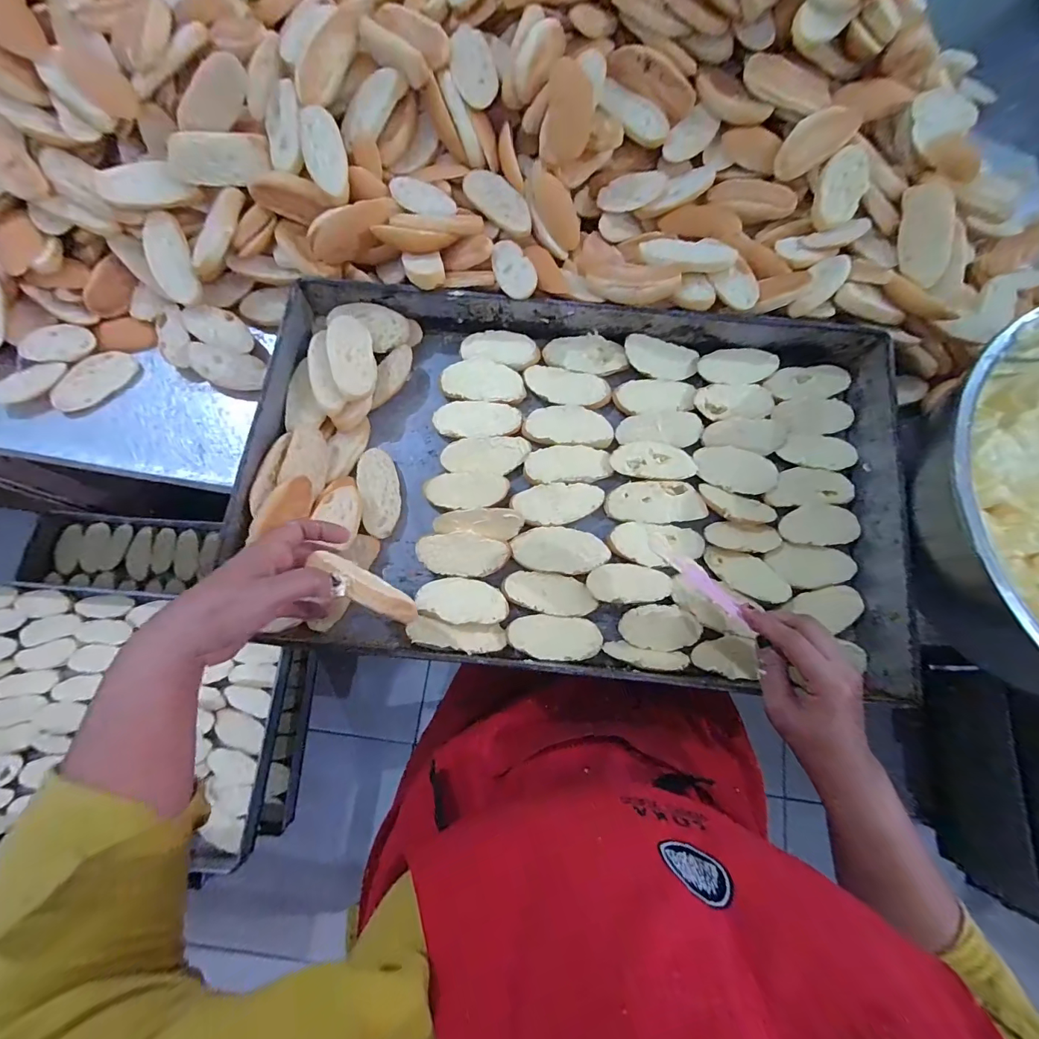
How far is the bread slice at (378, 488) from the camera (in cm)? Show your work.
Endpoints: (372, 448), (386, 538)
Real span ≈ 9.3 cm
Span in pixels = √((386 - 372)² + (538 - 448)²) = 91 px
Focal length ≈ 450 px
Distance from the camera = focal length · real span / span in pixels = 450 · 9.3 / 91 = 46.0 cm
